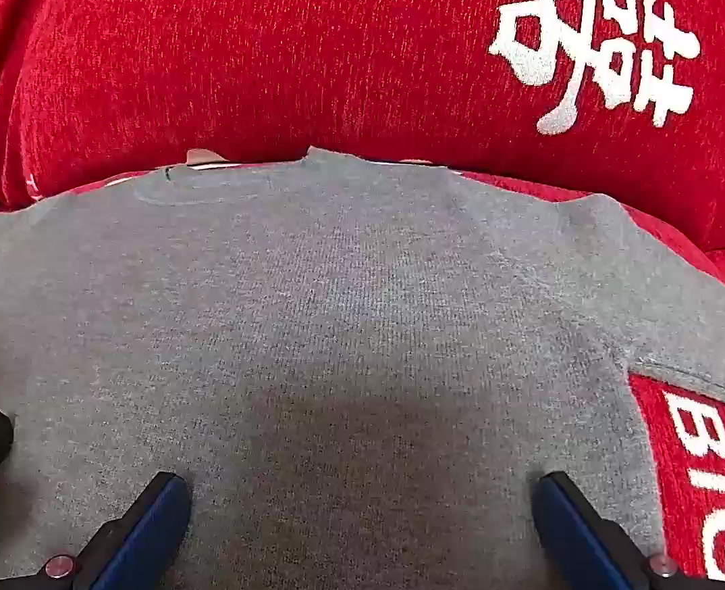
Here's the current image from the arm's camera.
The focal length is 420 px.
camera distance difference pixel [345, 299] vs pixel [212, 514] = 2.9 in
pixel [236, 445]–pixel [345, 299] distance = 3.0 in
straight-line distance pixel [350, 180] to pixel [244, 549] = 9.3 in
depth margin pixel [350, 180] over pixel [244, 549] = 7.4 in
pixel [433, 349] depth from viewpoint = 5.7 in
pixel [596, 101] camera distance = 10.5 in
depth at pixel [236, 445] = 4.5 in
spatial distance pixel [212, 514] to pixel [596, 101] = 14.0 in
